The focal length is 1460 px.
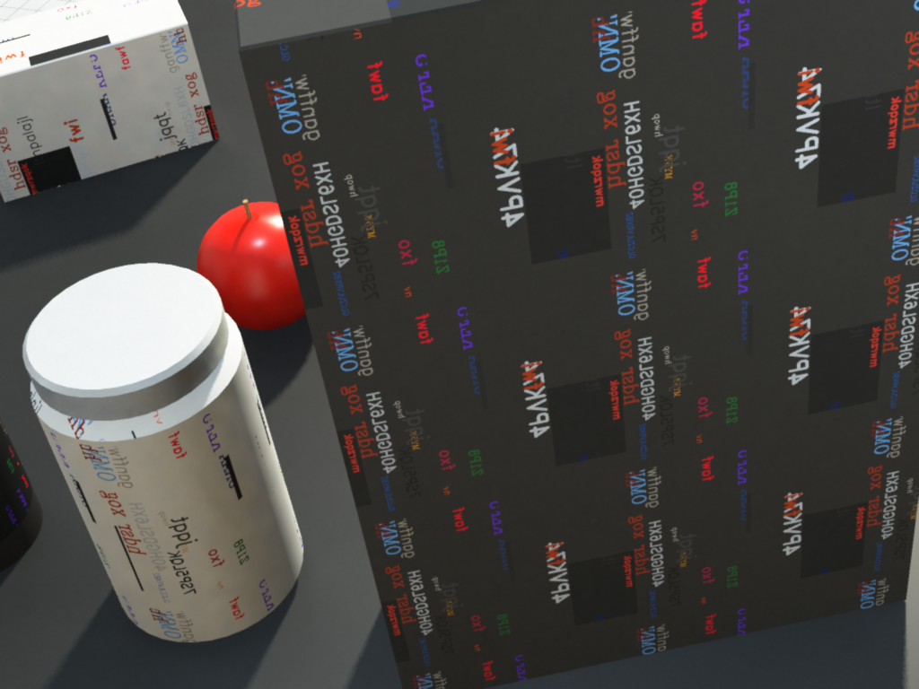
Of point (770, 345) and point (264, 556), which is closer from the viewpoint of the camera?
point (770, 345)

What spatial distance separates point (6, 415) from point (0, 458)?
0.326 ft

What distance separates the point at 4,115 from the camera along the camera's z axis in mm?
805

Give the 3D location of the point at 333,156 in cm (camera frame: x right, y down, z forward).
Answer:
(-3.3, -5.0, 38.6)

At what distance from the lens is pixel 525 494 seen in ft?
1.581

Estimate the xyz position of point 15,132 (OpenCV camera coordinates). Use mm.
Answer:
(-248, -119, 813)

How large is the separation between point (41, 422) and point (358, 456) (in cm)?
12.9

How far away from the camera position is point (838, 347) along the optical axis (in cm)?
46.1

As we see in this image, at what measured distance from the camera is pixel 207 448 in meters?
0.516

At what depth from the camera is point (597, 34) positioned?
375 millimetres

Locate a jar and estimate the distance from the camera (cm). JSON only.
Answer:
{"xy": [165, 449], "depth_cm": 50.6}

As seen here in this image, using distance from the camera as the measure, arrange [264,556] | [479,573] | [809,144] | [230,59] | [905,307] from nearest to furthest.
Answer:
[809,144] < [905,307] < [479,573] < [264,556] < [230,59]

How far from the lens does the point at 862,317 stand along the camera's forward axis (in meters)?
0.454

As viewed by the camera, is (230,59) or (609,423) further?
(230,59)

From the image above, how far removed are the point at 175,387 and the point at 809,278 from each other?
213 millimetres

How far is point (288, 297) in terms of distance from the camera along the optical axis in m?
0.690

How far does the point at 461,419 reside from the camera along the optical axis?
45.5 centimetres

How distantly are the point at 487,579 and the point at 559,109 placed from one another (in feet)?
0.619
